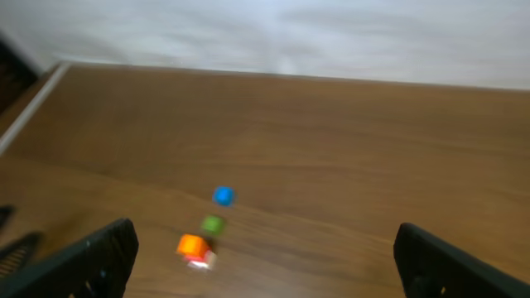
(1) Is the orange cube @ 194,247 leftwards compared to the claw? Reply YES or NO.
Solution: YES
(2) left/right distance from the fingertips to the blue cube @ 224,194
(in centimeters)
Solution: I'd say 10.3 centimetres left.
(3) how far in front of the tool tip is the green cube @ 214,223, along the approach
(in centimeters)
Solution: Roughly 27.3 centimetres.
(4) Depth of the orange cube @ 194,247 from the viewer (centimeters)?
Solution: About 43.6 centimetres.
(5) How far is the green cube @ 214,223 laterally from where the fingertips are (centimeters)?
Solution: My estimate is 11.5 centimetres left.
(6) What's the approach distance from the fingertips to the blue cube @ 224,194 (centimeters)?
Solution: 32.4 centimetres ahead.
